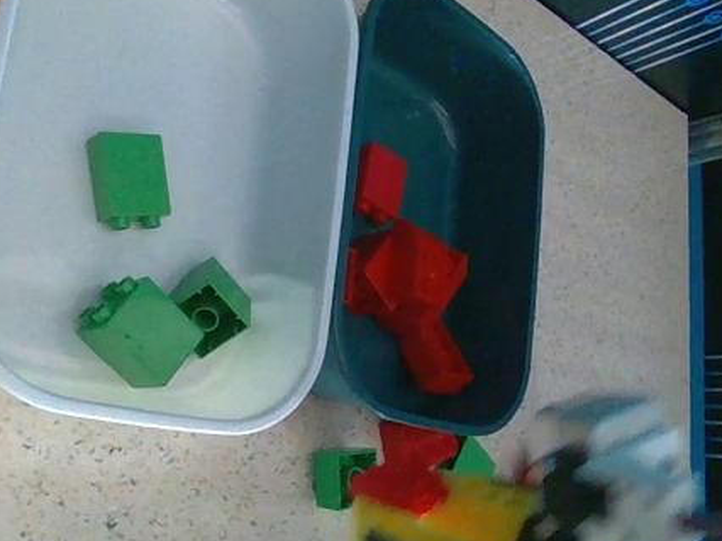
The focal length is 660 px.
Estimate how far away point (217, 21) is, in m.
0.349
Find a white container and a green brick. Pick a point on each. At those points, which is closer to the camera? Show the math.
White container: at (212, 43), depth ≈ 34.8 cm
Green brick: at (138, 331), depth ≈ 28.5 cm
Comparison: 28.5 < 34.8
Closer: green brick
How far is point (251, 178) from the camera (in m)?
0.354
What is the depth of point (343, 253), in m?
0.314
